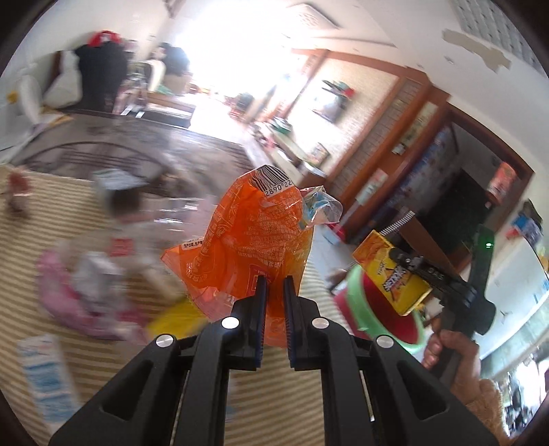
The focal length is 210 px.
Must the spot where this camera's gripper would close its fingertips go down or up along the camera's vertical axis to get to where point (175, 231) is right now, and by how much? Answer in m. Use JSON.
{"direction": "up", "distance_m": 0.035}

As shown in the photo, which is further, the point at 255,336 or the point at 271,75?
the point at 271,75

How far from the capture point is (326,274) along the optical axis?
182.6cm

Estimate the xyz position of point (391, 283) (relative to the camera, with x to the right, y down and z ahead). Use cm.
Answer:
(15.9, 7.0, 25.1)

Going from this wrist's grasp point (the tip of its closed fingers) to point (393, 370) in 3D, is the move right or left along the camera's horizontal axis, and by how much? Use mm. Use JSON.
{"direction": "right", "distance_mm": 37}

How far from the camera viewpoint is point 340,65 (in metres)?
2.719

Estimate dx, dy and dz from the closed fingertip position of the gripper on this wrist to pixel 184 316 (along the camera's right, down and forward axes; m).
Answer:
(-0.093, 0.054, 0.063)

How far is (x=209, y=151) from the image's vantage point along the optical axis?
59.4cm

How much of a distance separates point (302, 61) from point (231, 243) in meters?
5.015

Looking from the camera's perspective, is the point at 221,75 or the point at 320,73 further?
the point at 221,75

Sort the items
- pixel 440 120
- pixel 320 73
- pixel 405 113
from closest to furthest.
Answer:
pixel 440 120 → pixel 405 113 → pixel 320 73

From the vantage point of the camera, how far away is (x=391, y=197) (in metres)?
2.203

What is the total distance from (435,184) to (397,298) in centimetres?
341.7

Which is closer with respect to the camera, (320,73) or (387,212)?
(387,212)

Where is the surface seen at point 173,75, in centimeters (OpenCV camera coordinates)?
(-148.5, -230.3, 222.1)

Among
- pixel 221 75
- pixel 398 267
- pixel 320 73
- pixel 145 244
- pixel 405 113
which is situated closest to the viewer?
pixel 145 244

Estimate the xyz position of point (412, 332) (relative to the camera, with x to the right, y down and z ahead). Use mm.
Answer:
(334, 246, 391)

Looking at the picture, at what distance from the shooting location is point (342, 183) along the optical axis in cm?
257.9

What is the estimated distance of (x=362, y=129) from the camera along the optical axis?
92.06 inches

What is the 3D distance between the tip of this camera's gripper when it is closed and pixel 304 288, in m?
0.254

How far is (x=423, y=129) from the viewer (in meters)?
1.720

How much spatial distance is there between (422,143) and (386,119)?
572 mm

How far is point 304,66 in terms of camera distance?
11.073 ft

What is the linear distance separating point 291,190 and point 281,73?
5.349m

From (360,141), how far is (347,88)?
0.989 meters

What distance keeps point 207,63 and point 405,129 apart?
13.374 feet

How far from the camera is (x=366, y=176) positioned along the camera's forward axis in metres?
2.310
